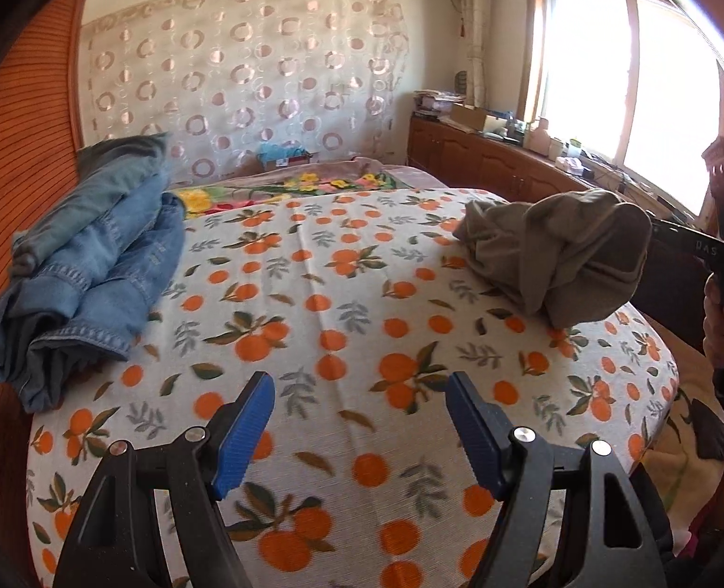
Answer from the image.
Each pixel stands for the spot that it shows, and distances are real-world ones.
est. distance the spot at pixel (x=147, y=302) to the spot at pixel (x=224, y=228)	5.8 inches
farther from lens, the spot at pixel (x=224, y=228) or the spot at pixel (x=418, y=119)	the spot at pixel (x=418, y=119)
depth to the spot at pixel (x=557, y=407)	6.1 inches
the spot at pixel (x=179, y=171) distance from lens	56.8 inches
